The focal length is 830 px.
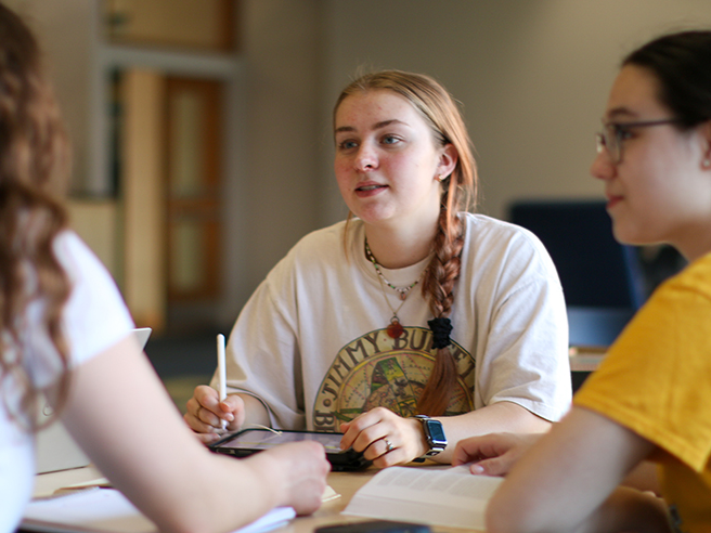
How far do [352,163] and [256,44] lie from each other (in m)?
6.29

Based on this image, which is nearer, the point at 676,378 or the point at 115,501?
the point at 676,378

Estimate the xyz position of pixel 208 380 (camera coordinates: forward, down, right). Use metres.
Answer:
(5.53, 0.76, -0.98)

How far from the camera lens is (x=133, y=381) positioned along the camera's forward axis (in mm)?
839

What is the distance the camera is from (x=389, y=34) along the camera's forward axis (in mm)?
6414

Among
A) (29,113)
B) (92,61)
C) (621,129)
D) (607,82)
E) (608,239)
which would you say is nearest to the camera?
(29,113)

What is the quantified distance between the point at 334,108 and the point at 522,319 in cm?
65

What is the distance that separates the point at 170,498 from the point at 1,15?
0.52 meters

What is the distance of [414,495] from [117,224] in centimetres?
641

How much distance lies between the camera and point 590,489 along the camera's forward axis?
34.8 inches

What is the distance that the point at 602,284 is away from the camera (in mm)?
2979

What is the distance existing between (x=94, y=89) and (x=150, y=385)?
265 inches

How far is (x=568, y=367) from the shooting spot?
1.58m

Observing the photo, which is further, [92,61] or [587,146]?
[92,61]

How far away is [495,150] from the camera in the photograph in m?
5.77

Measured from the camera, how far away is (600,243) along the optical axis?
297 centimetres

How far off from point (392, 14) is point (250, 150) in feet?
7.00

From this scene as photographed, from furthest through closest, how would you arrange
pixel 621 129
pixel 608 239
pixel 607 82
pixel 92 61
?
pixel 92 61
pixel 607 82
pixel 608 239
pixel 621 129

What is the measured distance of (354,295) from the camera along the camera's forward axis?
5.79ft

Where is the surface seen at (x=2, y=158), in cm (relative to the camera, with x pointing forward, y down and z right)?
(79, -10, -33)

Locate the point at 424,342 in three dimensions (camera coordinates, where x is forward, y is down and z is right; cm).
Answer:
(167, 15, 14)

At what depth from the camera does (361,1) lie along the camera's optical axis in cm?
665

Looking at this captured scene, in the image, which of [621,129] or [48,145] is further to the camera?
[621,129]
